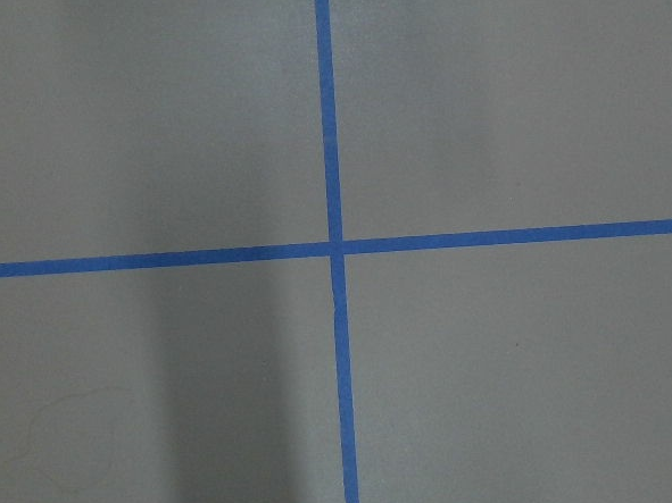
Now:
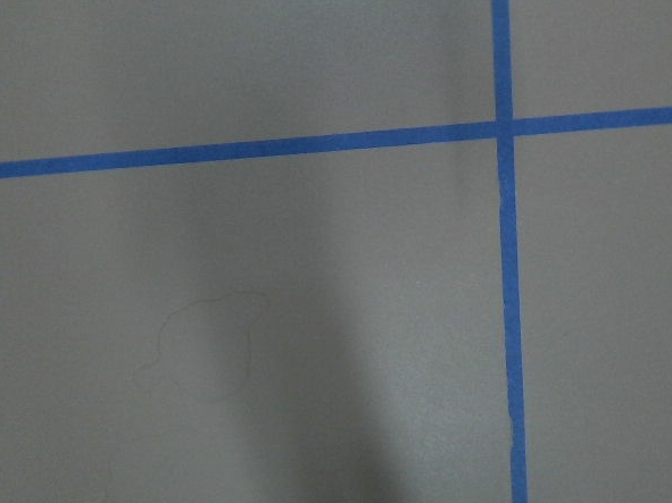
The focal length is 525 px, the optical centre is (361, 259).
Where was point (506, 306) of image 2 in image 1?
[341, 400]
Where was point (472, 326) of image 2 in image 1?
[311, 418]
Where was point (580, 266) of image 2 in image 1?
[403, 365]
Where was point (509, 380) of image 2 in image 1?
[345, 468]
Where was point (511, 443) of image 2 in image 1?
out of view
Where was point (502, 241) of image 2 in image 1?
[336, 343]
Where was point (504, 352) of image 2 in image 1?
[340, 442]
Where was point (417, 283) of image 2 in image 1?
[263, 380]
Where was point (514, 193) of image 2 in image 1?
[345, 303]
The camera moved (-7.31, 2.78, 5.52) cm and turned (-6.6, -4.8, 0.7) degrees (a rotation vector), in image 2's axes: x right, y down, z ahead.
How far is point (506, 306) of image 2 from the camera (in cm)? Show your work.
In image 1: (341, 400)
Lens distortion: small
Without the rotation = (341, 400) rotated by (6.6, 4.8, -0.7) degrees = (386, 337)
Parallax in x = 386 - 506 = -120 px
Pixels from centre = 386 - 361 = 25 px
Depth = (focal length × move right - pixels from centre × move ahead) / parallax = (525 × (-7.31) - 25 × 5.52) / (-120) = (-3837.75 - 138) / (-120) = -3975.75 / (-120) = 33.1 cm
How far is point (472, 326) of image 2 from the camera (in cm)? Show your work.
In image 1: (311, 418)
Lens distortion: small
Without the rotation = (311, 418) rotated by (6.6, 4.8, -0.7) degrees = (357, 354)
Parallax in x = 357 - 472 = -115 px
Pixels from centre = 357 - 361 = -4 px
Depth = (focal length × move right - pixels from centre × move ahead) / parallax = (525 × (-7.31) - (-4) × 5.52) / (-115) = (-3837.75 - (-22.08)) / (-115) = -3815.67 / (-115) = 33.2 cm
